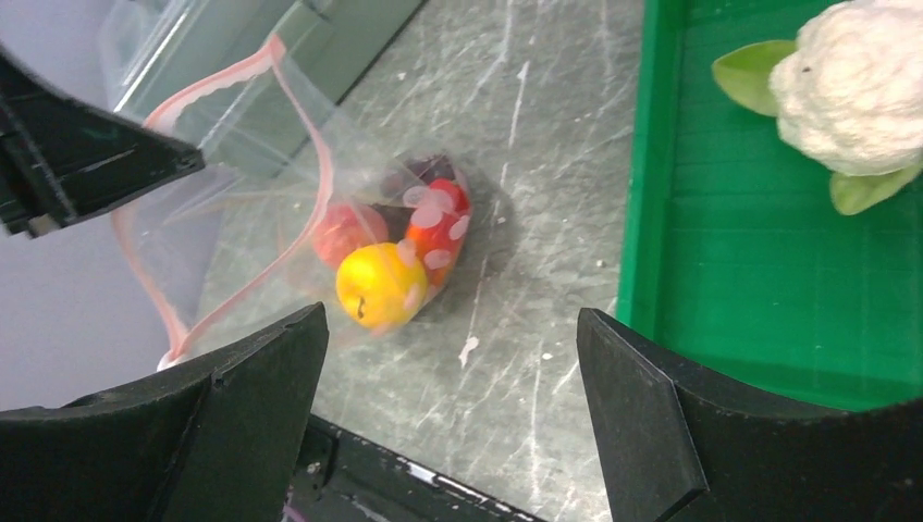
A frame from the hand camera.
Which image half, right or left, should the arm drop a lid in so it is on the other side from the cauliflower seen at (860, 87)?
Left.

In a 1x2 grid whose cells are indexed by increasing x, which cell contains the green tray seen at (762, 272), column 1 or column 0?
Column 1.

